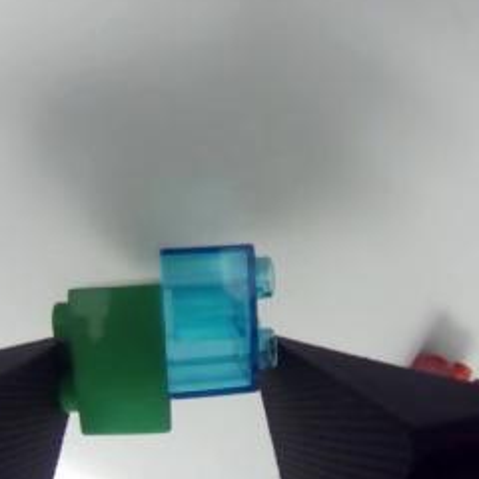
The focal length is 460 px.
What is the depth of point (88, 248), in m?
0.162
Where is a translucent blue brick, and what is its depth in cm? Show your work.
Position in the image: (216, 280)
Edge pixels: (215, 248), (222, 394)
Size in pixels = √((222 − 215)² + (394 − 248)²) = 146 px
Actual size ≈ 3.6 cm
Depth = focal length × actual size / size in pixels = 460 × 3.6 / 146 = 11.3 cm
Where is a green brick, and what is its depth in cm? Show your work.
Position in the image: (108, 328)
Edge pixels: (72, 364), (163, 357)
Size in pixels = √((163 − 72)² + (364 − 357)²) = 91 px
Actual size ≈ 2.2 cm
Depth = focal length × actual size / size in pixels = 460 × 2.2 / 91 = 11.1 cm
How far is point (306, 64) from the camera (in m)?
0.173
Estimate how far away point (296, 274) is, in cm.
16.8
